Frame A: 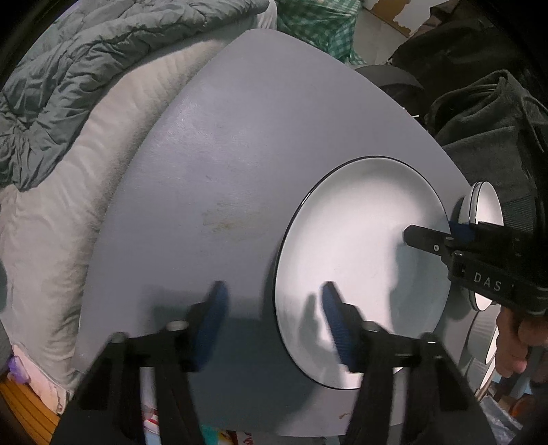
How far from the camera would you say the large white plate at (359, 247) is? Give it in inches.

5.6 inches

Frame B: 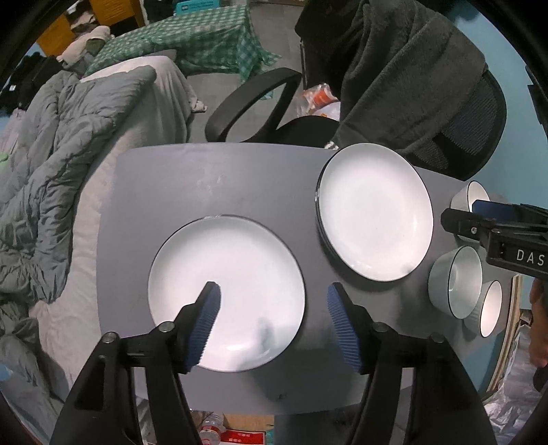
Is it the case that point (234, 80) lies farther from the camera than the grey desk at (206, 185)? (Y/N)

Y

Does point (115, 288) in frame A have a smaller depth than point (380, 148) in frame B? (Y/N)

Y

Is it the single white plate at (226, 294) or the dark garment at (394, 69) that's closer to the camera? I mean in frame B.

the single white plate

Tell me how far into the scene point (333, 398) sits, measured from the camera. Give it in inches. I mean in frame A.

5.6 inches

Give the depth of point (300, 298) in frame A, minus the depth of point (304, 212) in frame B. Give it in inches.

-5.0 inches

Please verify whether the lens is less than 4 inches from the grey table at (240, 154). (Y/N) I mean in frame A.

N

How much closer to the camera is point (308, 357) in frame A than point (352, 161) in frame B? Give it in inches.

4.4 inches

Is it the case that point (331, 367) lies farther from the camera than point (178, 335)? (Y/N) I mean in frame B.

Y

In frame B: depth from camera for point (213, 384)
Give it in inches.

8.1 inches

